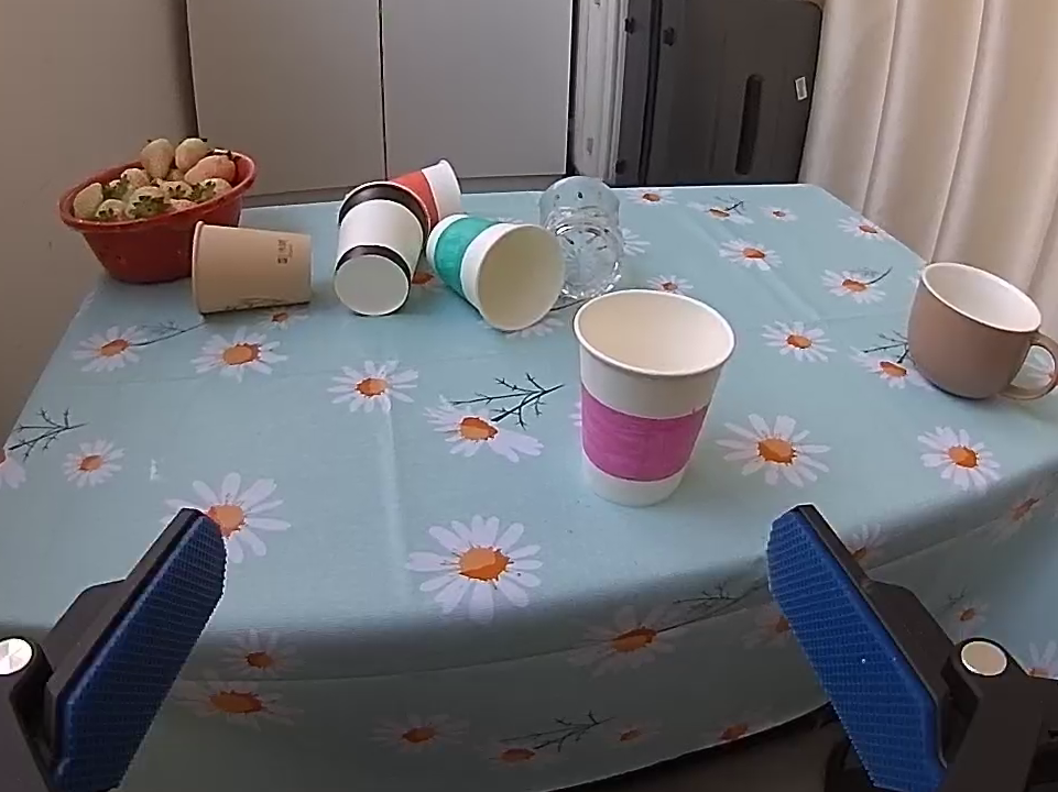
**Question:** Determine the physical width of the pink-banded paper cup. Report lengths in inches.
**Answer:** 2.4

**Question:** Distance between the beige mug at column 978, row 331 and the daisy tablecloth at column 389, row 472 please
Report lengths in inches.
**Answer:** 15.0

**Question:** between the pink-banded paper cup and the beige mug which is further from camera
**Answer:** beige mug

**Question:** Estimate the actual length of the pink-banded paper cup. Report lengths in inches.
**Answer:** 4.2

